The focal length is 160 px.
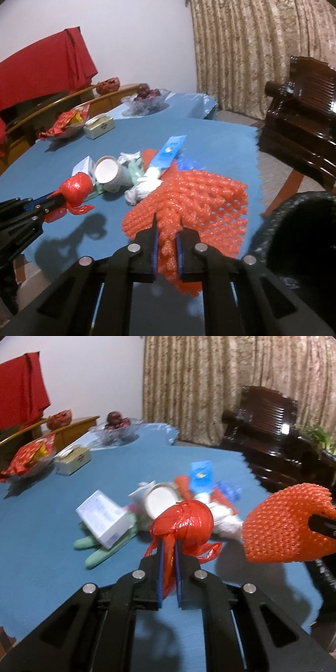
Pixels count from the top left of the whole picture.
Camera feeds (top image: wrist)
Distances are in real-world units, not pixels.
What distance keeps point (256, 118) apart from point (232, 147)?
1.954 meters

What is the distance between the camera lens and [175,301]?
152 millimetres

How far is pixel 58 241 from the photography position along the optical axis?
23.9cm

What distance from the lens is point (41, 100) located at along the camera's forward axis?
1.043m

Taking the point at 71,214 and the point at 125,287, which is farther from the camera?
the point at 71,214

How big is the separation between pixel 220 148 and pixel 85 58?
4.775ft

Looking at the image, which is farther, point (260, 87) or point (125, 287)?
point (260, 87)

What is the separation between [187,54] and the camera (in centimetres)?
205.6

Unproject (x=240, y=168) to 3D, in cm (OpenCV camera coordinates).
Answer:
(17.2, -0.1, 34.8)

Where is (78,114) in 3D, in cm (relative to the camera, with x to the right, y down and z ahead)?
(-44.7, -27.5, 67.8)

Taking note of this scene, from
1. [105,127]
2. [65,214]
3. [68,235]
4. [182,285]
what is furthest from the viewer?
[105,127]

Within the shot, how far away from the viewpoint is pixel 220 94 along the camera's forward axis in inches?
86.05

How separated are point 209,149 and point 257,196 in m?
0.195

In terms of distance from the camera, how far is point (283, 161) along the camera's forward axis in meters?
1.095

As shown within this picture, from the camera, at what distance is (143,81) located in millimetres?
1833

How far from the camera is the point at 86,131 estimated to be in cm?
61.3

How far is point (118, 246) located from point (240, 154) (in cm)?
36.2
